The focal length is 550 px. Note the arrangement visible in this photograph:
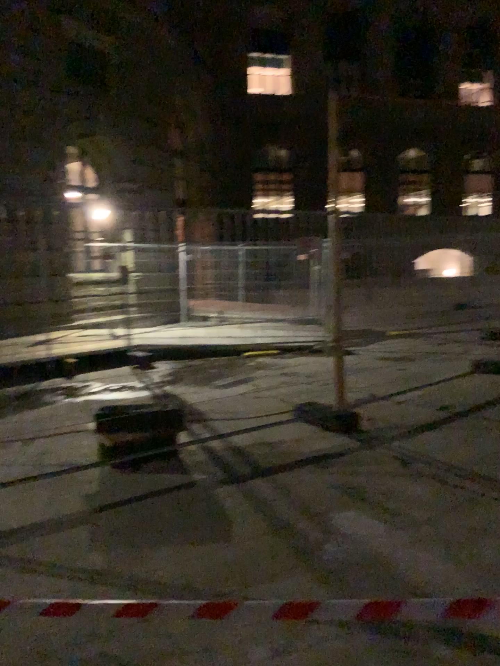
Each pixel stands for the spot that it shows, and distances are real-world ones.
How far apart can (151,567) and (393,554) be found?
122 cm

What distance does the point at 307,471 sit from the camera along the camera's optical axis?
404 centimetres

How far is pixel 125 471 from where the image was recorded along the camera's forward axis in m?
4.12

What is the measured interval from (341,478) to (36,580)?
2054 mm

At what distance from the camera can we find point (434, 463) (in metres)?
4.06

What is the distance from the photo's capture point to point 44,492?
379cm

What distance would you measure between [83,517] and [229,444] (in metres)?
1.56

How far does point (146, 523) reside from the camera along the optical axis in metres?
3.27

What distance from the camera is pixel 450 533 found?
300 cm

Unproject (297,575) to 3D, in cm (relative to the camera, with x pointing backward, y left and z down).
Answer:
(-266, -23, 120)

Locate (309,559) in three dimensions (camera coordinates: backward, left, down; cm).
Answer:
(-281, -31, 118)

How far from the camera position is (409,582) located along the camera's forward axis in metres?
2.55

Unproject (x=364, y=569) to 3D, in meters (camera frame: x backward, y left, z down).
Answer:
(-2.68, -0.56, 1.18)

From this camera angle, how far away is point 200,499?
141 inches

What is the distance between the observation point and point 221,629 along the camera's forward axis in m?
2.19
